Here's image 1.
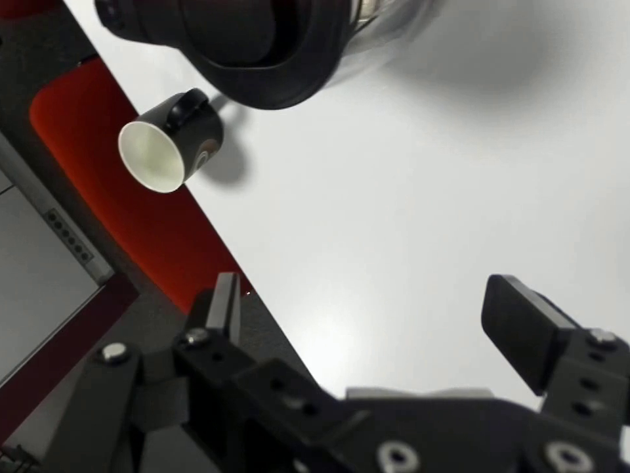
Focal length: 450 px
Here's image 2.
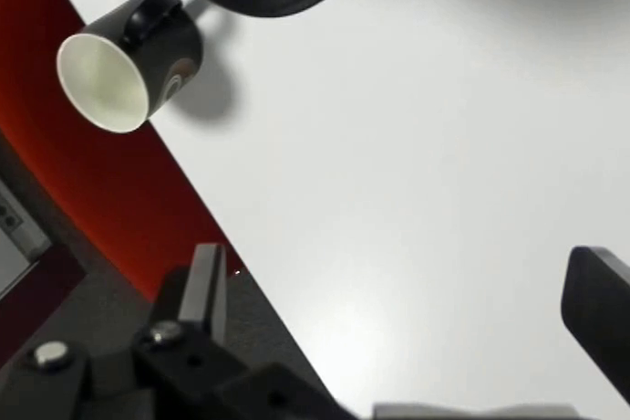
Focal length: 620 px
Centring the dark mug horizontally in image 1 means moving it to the right.
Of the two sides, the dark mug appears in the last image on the left.
